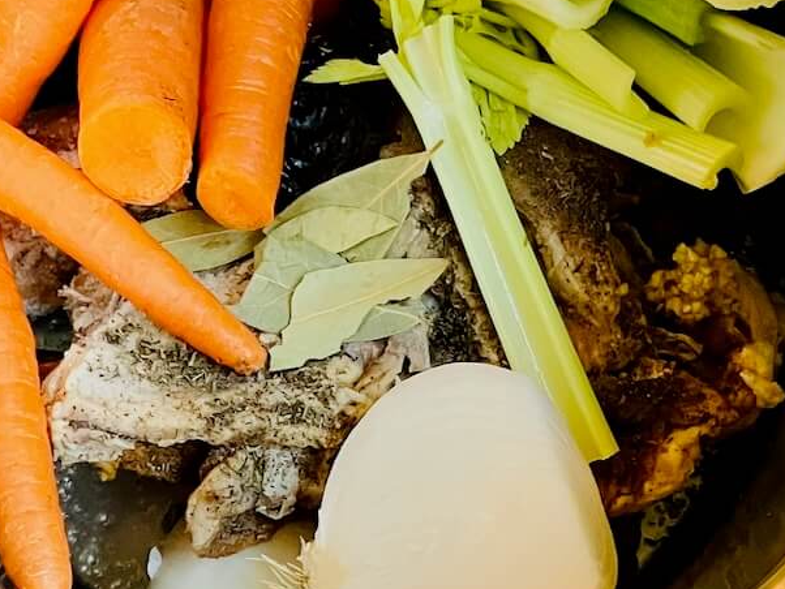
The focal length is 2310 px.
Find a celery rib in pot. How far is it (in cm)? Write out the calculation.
Location: (493, 231)
Edges: (411, 35), (591, 459)
Size in the image = sqrt((591 - 411)^2 + (459 - 35)^2) = 461 px
Physical size: about 10.9 cm
Depth = focal length * physical size / size in the image = 2310 * 10.9 / 461 = 54.6 cm
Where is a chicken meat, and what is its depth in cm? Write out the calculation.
Location: (235, 412)
Edges: (55, 450), (487, 322)
Size in the image = sqrt((487 - 55)^2 + (450 - 322)^2) = 451 px
Physical size: about 10.6 cm
Depth = focal length * physical size / size in the image = 2310 * 10.6 / 451 = 54.3 cm
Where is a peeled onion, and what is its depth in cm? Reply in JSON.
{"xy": [459, 538], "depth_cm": 52.5}
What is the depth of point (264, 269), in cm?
54.9
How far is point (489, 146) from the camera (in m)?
0.550
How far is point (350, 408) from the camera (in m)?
0.543
